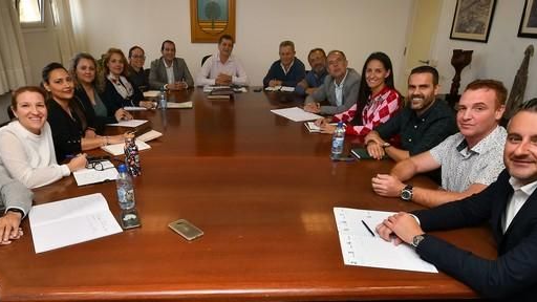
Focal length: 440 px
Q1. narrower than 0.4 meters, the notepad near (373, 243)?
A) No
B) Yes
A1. B

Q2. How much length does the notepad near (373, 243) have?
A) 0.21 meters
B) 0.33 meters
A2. B

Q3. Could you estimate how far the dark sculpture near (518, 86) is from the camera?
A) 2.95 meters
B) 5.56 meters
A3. A

